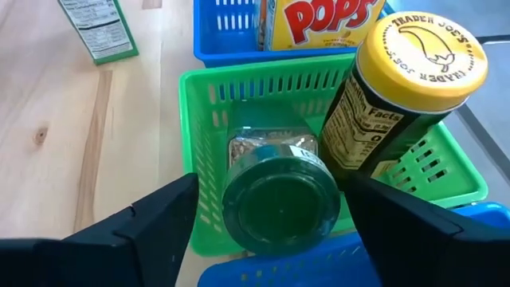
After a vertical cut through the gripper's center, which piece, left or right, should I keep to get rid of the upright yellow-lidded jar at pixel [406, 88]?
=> left
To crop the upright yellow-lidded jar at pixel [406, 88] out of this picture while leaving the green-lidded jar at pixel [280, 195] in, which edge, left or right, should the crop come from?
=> right
